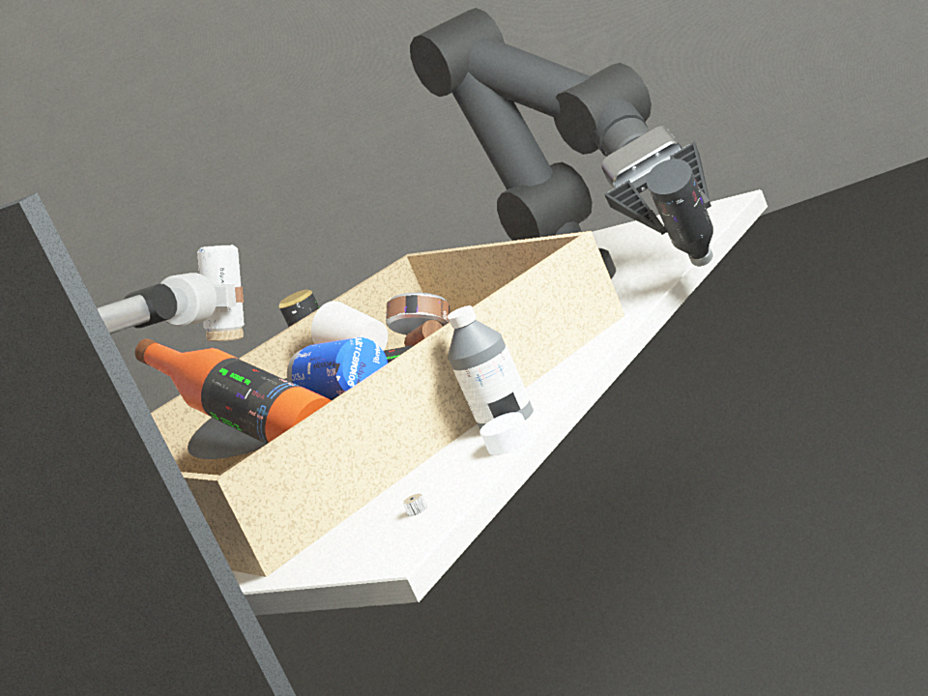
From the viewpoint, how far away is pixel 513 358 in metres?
1.823

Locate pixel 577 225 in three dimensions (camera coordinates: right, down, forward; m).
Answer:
(0.158, -0.170, 2.108)

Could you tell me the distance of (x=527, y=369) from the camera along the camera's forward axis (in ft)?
6.021

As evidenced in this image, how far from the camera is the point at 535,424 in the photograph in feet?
5.590

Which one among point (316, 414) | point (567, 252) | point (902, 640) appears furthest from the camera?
point (902, 640)

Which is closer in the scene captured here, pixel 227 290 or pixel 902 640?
pixel 227 290

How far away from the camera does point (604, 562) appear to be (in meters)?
3.144

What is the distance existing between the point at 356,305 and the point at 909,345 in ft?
5.973

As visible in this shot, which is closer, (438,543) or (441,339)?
(438,543)

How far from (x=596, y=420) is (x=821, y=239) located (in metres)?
1.077

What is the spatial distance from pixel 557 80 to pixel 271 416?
0.640 meters

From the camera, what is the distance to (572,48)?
4921 millimetres

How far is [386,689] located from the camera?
3019mm

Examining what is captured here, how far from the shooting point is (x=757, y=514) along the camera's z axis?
10.038ft

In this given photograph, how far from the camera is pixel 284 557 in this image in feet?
5.330

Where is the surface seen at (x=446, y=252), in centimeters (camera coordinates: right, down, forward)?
(-2.5, -13.4, 213.3)

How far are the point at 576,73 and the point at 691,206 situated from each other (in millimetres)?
314
